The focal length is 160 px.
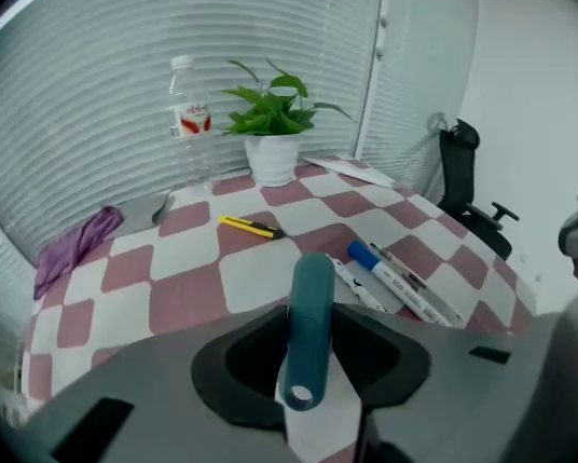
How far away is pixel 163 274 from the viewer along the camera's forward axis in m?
0.168

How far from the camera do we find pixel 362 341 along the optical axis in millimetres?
63

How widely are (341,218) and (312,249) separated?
0.260 feet

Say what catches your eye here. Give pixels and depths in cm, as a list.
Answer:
- teal bar [313, 285]: 11.0 cm
- markers [399, 280]: 14.2 cm
- yellow cutter [249, 227]: 21.2 cm

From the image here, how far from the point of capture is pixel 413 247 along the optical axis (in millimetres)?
192

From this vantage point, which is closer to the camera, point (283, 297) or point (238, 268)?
point (283, 297)

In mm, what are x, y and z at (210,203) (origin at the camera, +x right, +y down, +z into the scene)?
(-134, -47, 267)

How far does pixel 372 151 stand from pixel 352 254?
57.1cm

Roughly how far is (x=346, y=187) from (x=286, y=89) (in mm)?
269

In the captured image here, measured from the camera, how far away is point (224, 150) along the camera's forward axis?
342 mm

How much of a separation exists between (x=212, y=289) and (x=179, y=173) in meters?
0.299

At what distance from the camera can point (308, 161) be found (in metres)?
0.388

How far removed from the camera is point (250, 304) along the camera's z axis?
0.484ft

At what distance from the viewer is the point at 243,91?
0.715 ft

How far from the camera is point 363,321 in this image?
69mm

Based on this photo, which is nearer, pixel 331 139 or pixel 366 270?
pixel 366 270

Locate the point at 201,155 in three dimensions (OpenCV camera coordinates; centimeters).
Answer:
(-14.6, -12.1, 23.8)

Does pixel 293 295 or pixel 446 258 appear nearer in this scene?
pixel 293 295
